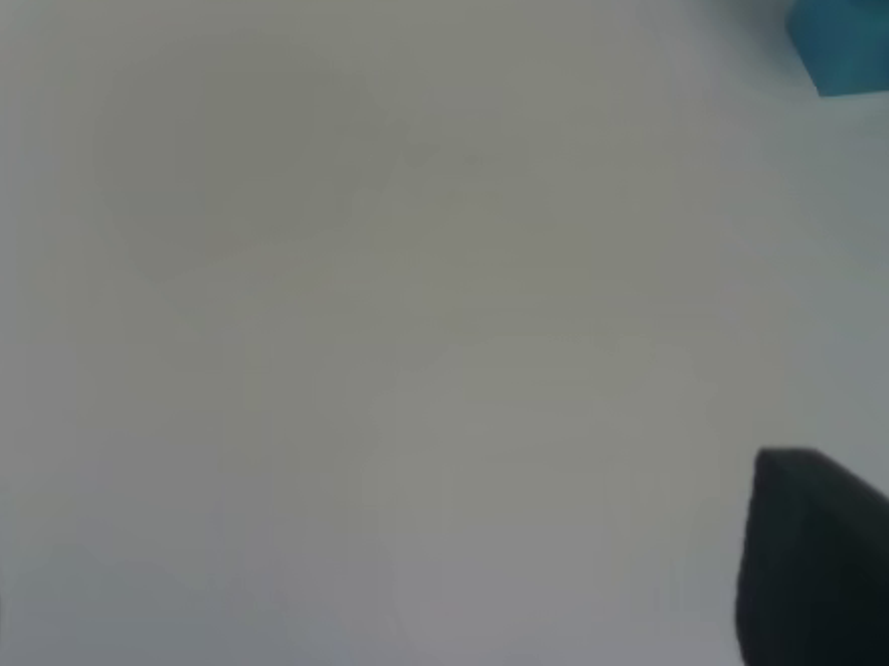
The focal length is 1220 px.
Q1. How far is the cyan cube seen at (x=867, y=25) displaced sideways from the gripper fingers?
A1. 18.4 cm right.

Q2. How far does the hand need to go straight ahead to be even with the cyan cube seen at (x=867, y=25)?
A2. 32.1 cm.

